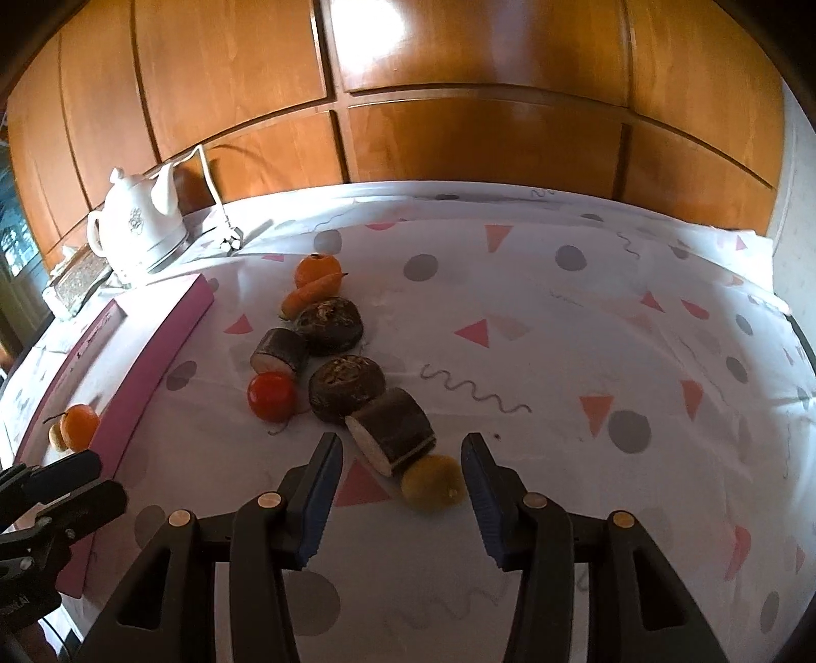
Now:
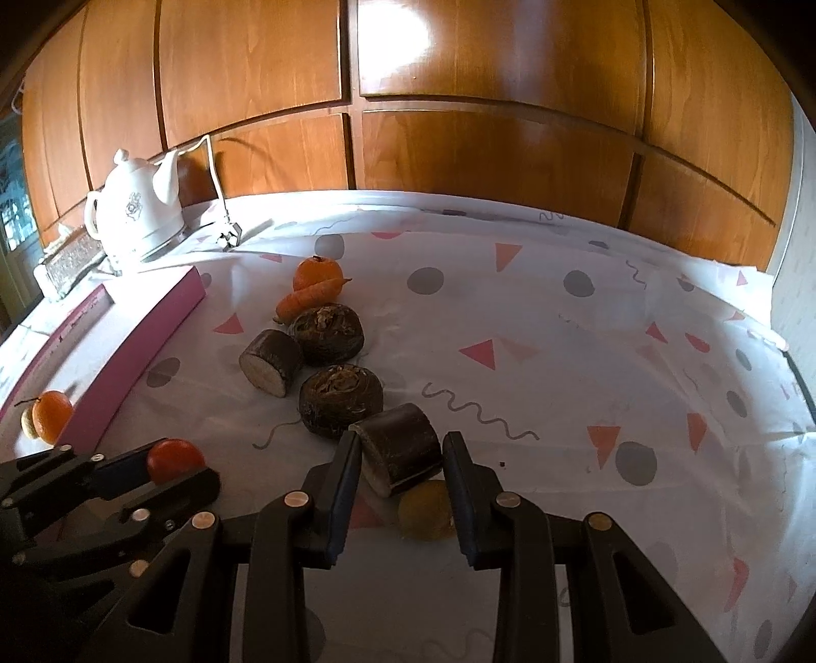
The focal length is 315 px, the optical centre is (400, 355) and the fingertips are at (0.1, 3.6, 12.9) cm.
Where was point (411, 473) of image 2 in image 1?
[406, 452]
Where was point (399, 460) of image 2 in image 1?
[392, 442]
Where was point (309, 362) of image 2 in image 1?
[315, 353]
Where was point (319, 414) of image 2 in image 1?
[327, 403]
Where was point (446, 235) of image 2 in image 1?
[439, 221]
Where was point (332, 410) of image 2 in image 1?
[338, 399]
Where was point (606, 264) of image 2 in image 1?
[597, 237]
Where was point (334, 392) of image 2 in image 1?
[339, 382]
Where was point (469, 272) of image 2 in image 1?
[462, 256]
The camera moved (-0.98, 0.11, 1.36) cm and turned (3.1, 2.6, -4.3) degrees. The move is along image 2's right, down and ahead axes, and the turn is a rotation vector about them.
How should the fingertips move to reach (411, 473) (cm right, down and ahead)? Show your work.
In image 1: (406, 452)
Lens distortion: small
Corrected for the turn = (406, 452) rotated by (-3.1, -2.6, 4.3) degrees = (384, 471)
Parallax in x = 384 - 411 = -27 px
Pixels from centre = 384 - 400 = -16 px
Depth = (focal length × move right - pixels from centre × move ahead) / parallax = (315 × (-0.98) - (-16) × 1.36) / (-27) = (-308.7 - (-21.76)) / (-27) = -286.94 / (-27) = 10.6 cm
Right of the camera ≈ 0.4 cm
Down from the camera ≈ 4.2 cm
From the fingertips = (right, down, depth) - fingertips = (0.4, 4.2, 10.6) - (0.1, 3.6, 12.9) = (0.3, 0.6, -2.3) cm
Between the fingers? yes
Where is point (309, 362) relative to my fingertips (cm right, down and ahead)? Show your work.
In image 1: (315, 353)
Lens distortion: small
Corrected for the turn = (315, 353) rotated by (-3.1, -2.6, 4.3) degrees = (299, 363)
Parallax in x = 299 - 309 = -10 px
Pixels from centre = 299 - 400 = -101 px
Depth = (focal length × move right - pixels from centre × move ahead) / parallax = (315 × (-0.98) - (-101) × 1.36) / (-10) = (-308.7 - (-137.36)) / (-10) = -171.34 / (-10) = 17.1 cm
Right of the camera = (x - centre x) × depth / focal length = (309 - 400) × 17.1 / 315 = -4.9 cm
Down from the camera = (y - centre y) × depth / focal length = (362 - 355) × 17.1 / 315 = 0.4 cm
From the fingertips = (right, down, depth) - fingertips = (-4.9, 0.4, 17.1) - (0.1, 3.6, 12.9) = (-5.0, -3.2, 4.2) cm
Between the fingers? no
